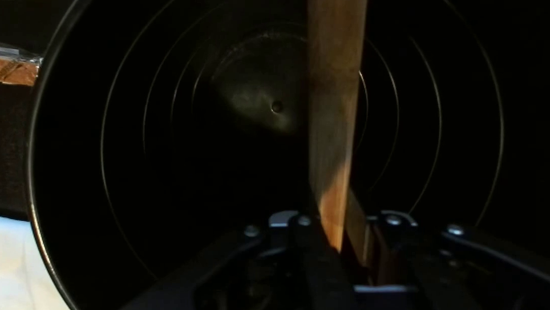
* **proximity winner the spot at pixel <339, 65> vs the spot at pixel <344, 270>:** spot at pixel <344, 270>
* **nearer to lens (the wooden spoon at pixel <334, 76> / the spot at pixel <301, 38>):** wooden spoon at pixel <334, 76>
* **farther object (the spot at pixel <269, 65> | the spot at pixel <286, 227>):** spot at pixel <269, 65>
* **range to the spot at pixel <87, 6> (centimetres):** 14
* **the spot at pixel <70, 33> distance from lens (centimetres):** 14
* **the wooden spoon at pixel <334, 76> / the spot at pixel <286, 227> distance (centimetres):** 6
